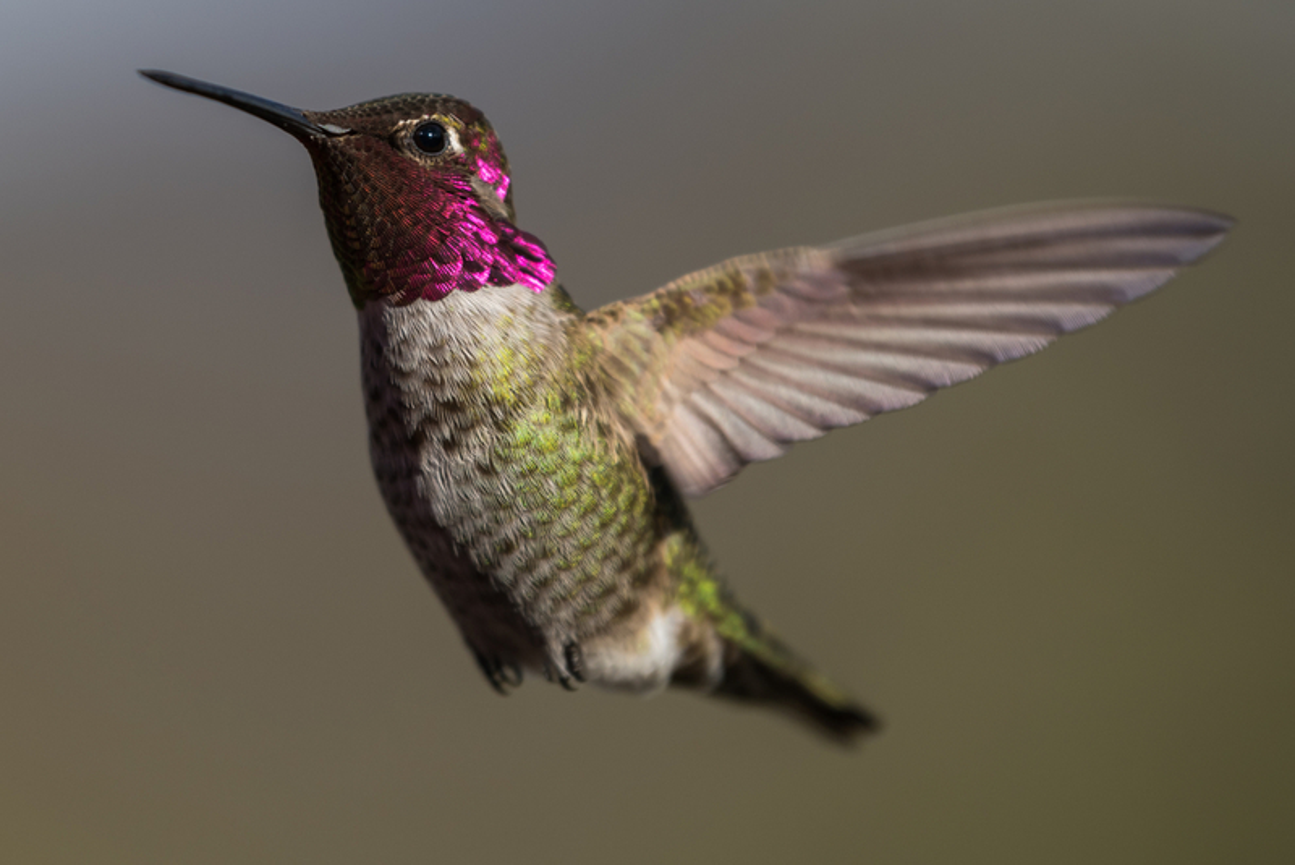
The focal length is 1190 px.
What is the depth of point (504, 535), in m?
0.110
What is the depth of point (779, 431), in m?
0.116
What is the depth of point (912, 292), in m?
0.111
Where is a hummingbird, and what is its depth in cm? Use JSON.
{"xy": [651, 386], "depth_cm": 11.9}
